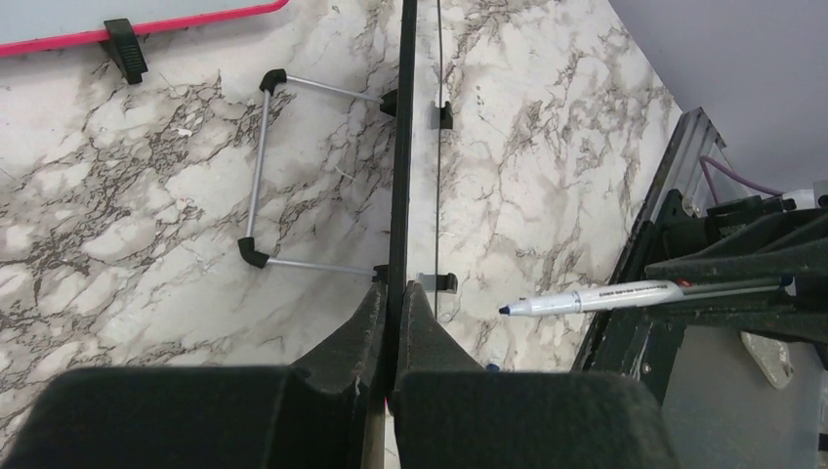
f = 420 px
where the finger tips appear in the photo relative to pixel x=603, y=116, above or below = below
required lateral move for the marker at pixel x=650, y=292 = right
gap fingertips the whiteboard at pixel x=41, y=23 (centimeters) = 26
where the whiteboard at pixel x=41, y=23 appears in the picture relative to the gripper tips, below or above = above
